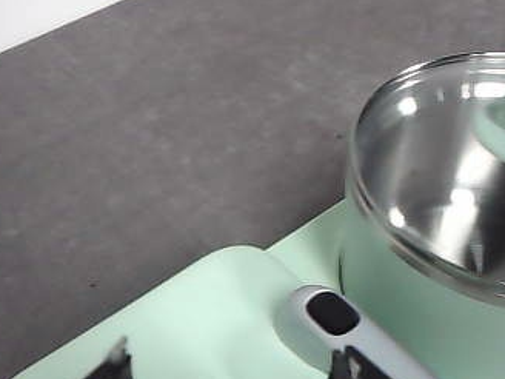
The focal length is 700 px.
1. In an upside-down mirrored copy of this picture, flipped only top to bottom, which half holds the lid: left or right?
right
2. If the left and right halves of the photo were swapped, would the lid end up in the right half?
no
